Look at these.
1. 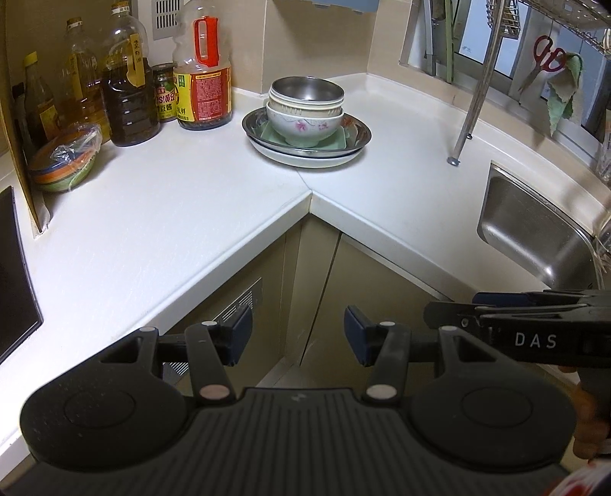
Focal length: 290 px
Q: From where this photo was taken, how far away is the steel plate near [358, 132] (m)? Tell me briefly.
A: Maybe 0.457 meters.
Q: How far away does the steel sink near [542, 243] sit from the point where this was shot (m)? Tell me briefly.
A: Its depth is about 0.592 meters.
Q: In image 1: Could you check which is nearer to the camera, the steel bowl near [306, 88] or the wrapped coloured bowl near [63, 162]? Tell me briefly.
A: The wrapped coloured bowl is nearer the lens.
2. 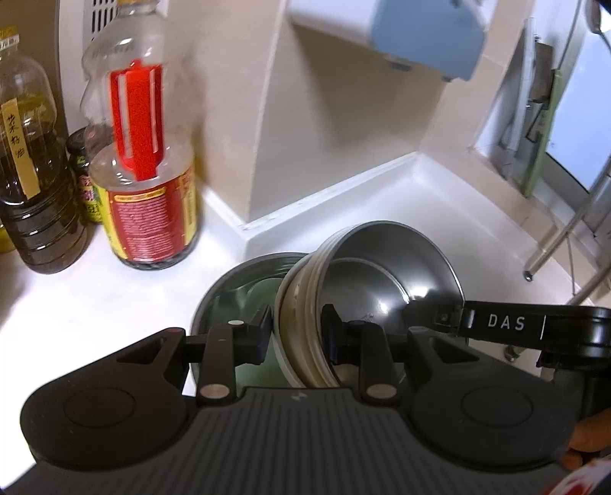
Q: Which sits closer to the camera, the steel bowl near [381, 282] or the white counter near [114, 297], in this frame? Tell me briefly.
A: Looks like the steel bowl.
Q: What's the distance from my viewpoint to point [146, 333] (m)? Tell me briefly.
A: 0.249 meters.
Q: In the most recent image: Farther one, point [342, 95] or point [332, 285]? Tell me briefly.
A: I'd go with point [342, 95].
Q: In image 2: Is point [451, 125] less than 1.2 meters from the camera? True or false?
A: True
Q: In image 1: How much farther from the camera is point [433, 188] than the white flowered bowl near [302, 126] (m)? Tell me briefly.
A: It's 0.063 meters deeper.
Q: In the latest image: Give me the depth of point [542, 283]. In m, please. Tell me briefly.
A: Close to 0.460 meters.
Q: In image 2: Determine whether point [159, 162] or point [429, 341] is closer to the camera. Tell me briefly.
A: That's point [429, 341].
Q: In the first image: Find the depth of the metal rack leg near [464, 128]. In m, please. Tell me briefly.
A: Around 0.473 meters.
